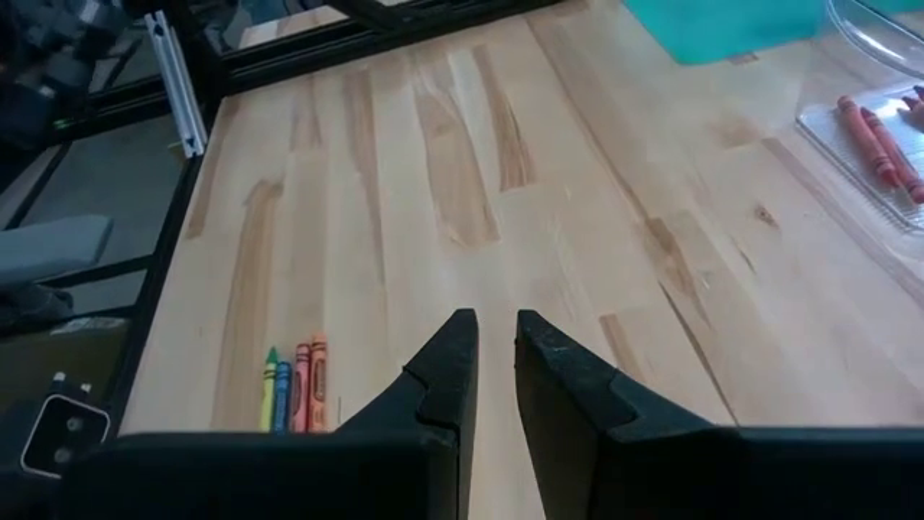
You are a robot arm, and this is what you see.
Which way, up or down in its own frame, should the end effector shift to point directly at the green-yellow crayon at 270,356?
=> down
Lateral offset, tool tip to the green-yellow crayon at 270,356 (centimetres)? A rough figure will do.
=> 14 left
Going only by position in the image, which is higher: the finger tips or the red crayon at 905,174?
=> the red crayon at 905,174
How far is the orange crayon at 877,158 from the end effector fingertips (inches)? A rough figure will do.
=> 14
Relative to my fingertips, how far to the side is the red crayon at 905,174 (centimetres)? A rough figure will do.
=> 28 right
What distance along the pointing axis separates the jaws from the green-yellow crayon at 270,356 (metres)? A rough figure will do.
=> 0.17
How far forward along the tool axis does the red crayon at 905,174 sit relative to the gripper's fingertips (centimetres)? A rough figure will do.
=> 20
